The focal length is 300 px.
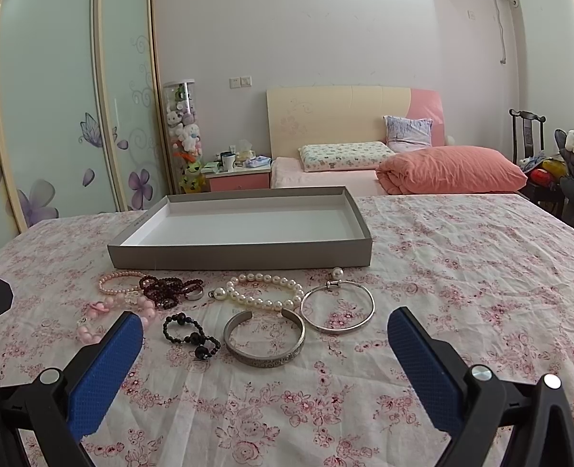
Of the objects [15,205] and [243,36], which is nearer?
[15,205]

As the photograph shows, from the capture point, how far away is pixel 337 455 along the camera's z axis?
0.138 meters

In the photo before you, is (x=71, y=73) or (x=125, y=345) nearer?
(x=125, y=345)

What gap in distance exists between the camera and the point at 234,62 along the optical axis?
80.87 inches

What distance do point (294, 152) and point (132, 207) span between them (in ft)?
4.242

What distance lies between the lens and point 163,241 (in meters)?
0.415

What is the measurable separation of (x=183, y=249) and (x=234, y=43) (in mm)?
2283

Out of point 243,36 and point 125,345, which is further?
point 243,36

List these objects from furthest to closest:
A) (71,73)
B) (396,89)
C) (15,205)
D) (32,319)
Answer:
(396,89)
(71,73)
(15,205)
(32,319)

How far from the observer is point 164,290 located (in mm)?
294

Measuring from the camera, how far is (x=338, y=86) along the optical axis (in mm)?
2108

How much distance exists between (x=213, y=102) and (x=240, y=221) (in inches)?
81.50

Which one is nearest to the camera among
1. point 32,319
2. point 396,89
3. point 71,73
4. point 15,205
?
point 32,319

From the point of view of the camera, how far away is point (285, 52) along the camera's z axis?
6.691 ft

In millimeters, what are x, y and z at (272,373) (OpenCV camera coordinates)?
(-9, 104, 203)

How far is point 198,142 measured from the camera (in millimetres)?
2186

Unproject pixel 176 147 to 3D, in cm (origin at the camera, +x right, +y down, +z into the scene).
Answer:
(-85.2, -67.1, 211.8)

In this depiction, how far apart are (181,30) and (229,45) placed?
449mm

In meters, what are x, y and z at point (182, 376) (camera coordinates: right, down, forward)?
(-0.078, 0.110, 0.198)

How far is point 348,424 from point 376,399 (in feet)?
0.091

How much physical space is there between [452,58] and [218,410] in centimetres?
297.1

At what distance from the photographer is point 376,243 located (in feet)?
1.246

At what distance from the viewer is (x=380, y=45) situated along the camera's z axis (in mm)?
2015
